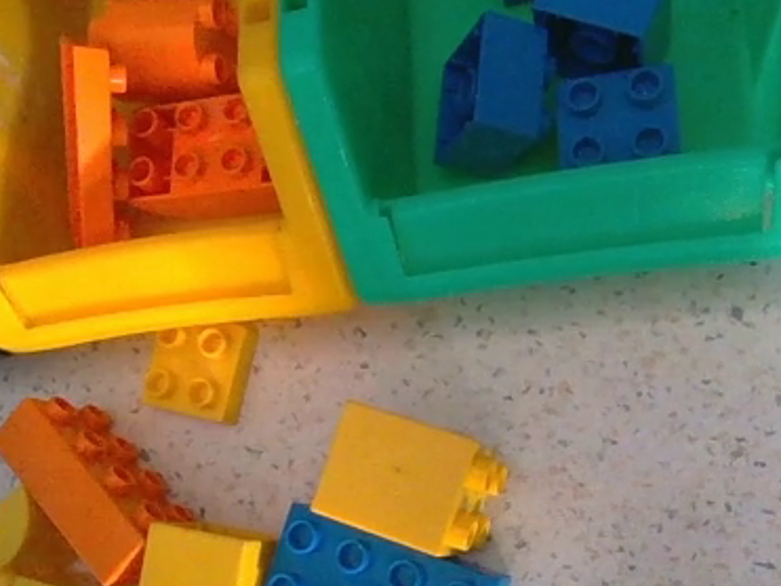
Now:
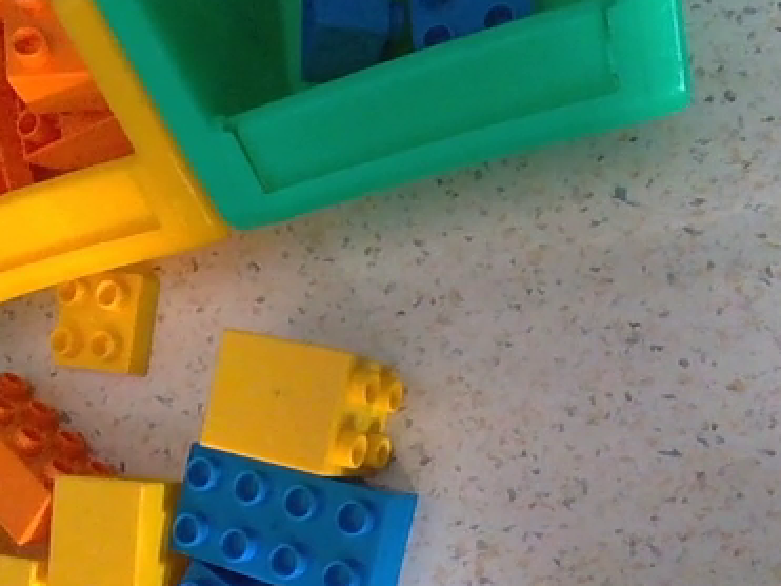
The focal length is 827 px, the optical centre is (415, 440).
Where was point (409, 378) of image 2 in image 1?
[511, 462]
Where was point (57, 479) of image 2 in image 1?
[151, 525]
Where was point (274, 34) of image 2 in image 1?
[409, 113]
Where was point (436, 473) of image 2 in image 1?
[531, 557]
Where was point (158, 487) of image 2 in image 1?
[256, 544]
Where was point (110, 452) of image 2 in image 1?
[190, 496]
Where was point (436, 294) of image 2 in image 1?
[546, 384]
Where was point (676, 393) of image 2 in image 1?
[776, 509]
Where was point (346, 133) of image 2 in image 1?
[498, 232]
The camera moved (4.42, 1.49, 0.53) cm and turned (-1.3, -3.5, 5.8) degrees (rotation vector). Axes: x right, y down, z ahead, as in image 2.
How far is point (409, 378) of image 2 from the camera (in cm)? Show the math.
Match in image 1: (511, 462)
Lens distortion: small
With the camera's turn undone = (511, 462) rotated by (1.3, 3.5, -5.8) degrees = (563, 431)
Shift in x = 563 - 409 = 154 px
Pixels from centre = 563 - 415 = 148 px
Depth = (focal length · move right - pixels from centre · move ahead) / shift = (827 · 4.42 - 148 · 0.53) / 154 = (3655.34 - 78.44) / 154 = 3576.9 / 154 = 23.2 cm
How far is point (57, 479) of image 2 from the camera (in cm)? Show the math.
Match in image 1: (151, 525)
Lens distortion: small
With the camera's turn undone = (151, 525) rotated by (1.3, 3.5, -5.8) degrees = (215, 528)
Shift in x = 215 - 57 = 158 px
Pixels from centre = 215 - 415 = -200 px
Depth = (focal length · move right - pixels from centre · move ahead) / shift = (827 · 4.42 - (-200) · 0.53) / 158 = (3655.34 - (-106)) / 158 = 3761.34 / 158 = 23.8 cm
